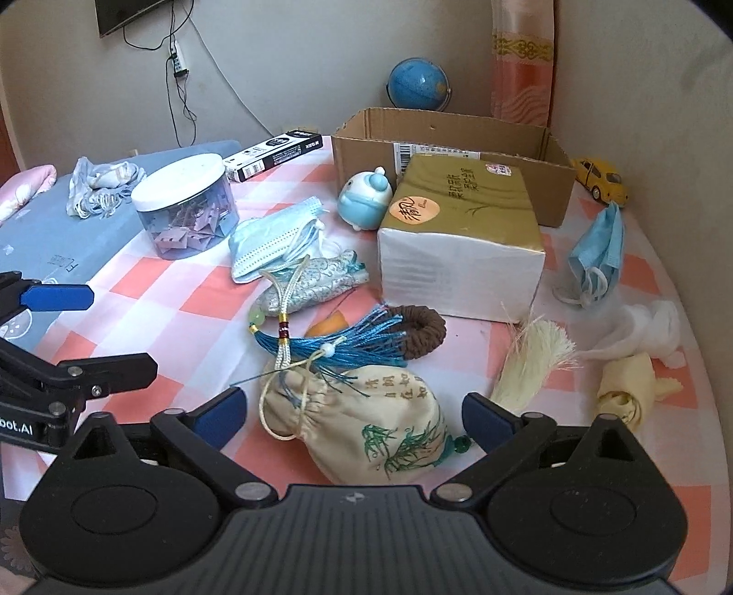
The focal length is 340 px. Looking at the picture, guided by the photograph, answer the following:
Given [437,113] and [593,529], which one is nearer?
[593,529]

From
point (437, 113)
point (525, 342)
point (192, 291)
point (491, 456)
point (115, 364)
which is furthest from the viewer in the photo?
point (437, 113)

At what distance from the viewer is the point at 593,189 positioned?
33.1cm

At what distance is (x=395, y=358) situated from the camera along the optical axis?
17.3cm

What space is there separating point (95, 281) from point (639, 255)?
561 millimetres

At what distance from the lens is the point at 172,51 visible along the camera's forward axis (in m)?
1.051

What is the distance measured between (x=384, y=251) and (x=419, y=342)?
0.056 metres

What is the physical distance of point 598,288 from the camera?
17.9cm

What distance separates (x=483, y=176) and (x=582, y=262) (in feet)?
0.312

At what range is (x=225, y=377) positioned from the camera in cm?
19.0

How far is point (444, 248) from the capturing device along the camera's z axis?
0.180 m

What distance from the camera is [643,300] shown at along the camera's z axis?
8.13 inches

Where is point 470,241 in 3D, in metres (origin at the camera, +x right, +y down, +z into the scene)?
(0.060, -0.038, 0.172)

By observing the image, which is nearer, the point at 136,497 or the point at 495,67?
the point at 136,497

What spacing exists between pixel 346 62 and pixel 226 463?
1.381 m

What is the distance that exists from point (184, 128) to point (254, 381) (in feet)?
5.678

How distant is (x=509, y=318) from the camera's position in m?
0.199

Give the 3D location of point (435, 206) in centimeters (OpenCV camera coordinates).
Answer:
(4.7, -6.4, 19.4)

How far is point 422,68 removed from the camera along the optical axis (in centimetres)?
85.9

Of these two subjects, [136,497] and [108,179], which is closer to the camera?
[136,497]

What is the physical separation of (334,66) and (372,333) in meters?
1.297

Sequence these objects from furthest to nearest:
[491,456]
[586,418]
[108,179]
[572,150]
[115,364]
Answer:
[108,179] → [572,150] → [586,418] → [115,364] → [491,456]

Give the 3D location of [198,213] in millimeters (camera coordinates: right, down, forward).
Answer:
(-143, -91, 275)
